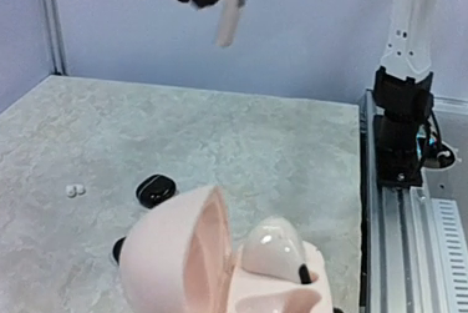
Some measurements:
Which horizontal direction in the frame leads the earbud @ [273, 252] to the pale pink charging case @ [187, 287]?

left

I'm curious, is the earbud wider than 0.9 in?

no

